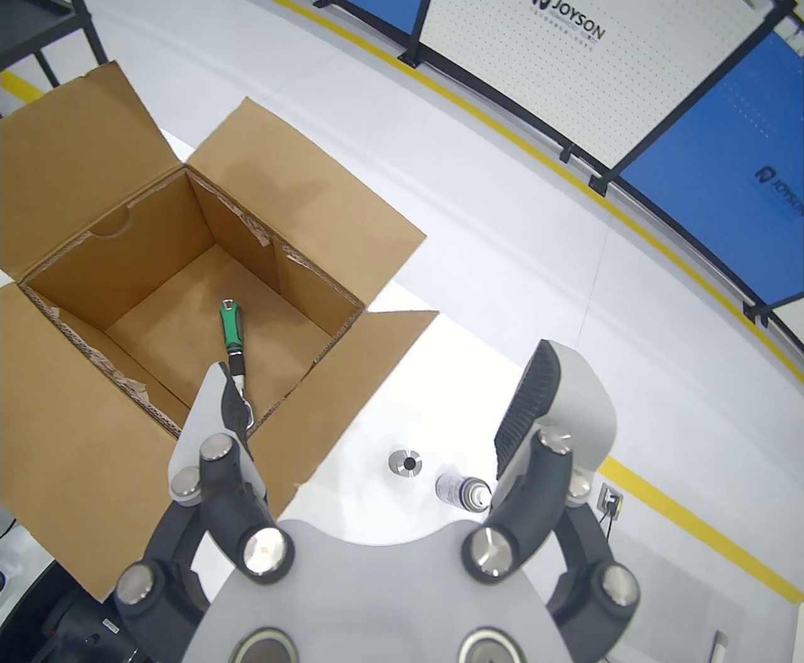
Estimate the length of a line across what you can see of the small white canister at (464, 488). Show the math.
Physical size ≈ 4.5 cm
Edges: (457, 507), (469, 476)
Size in pixels = sqrt((469 - 457)^2 + (507 - 476)^2) = 33 px
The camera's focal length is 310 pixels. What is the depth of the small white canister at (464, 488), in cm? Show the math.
Depth = focal length * physical size / size in pixels = 310 * 4.5 / 33 = 42.3 cm
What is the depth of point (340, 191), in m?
0.378
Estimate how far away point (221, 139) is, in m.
0.378
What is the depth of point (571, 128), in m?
1.800
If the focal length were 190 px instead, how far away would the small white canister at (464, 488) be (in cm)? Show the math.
Depth = focal length * physical size / size in pixels = 190 * 4.5 / 33 = 25.9 cm
